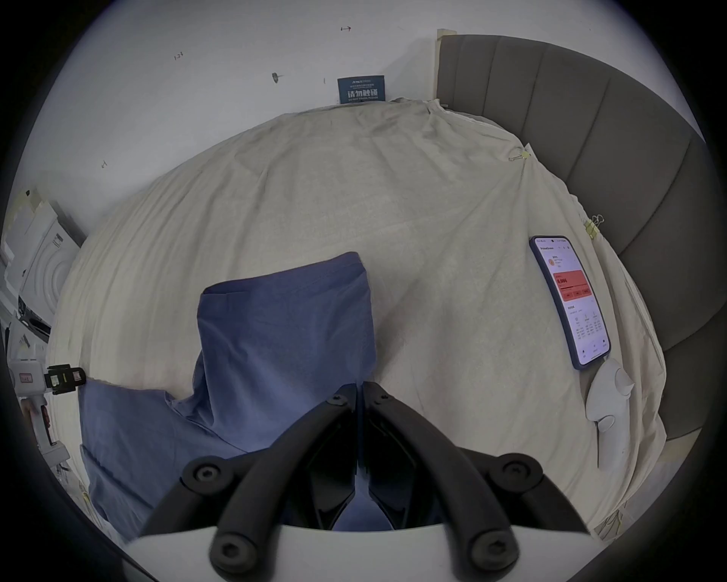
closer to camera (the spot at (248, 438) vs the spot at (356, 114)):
The spot at (248, 438).
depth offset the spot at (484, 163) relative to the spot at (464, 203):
4.7 cm.
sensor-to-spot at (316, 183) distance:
28.7 cm.
